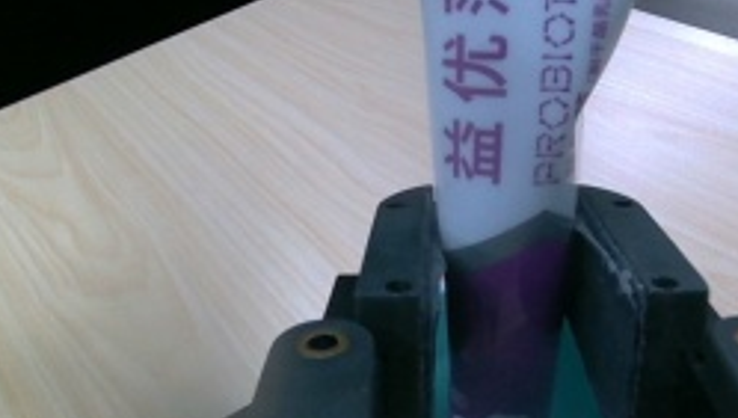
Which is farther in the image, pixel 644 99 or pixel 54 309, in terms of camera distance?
pixel 644 99

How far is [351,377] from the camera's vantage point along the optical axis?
0.065 meters

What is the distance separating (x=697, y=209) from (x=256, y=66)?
0.305 m

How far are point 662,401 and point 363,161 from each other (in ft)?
0.924

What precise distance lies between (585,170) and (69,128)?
1.061 feet

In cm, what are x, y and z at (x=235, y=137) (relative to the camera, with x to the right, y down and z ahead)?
(-7.6, -4.2, 38.8)

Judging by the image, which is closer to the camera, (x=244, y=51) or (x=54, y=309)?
(x=54, y=309)

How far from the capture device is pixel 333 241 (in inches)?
11.94

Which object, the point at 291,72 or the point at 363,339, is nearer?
the point at 363,339

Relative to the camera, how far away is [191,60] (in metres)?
0.481

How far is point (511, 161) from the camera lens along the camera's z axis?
0.080 meters

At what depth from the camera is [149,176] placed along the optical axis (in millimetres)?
373

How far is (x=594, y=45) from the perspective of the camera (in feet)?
0.242

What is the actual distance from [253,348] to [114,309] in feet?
0.248

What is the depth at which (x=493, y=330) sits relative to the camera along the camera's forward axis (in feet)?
0.284

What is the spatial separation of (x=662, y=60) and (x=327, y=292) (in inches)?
9.79

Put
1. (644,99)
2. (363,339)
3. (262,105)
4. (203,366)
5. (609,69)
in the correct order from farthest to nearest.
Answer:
1. (262,105)
2. (609,69)
3. (644,99)
4. (203,366)
5. (363,339)

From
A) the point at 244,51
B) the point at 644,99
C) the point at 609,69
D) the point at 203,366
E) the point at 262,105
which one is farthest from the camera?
the point at 244,51

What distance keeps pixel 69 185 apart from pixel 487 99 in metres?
0.353

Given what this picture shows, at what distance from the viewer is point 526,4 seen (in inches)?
2.84

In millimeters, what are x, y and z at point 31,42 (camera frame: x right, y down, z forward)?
(-363, -181, 743)

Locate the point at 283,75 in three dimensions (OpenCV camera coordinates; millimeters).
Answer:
(-56, -89, 438)

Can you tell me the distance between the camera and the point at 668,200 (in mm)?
280
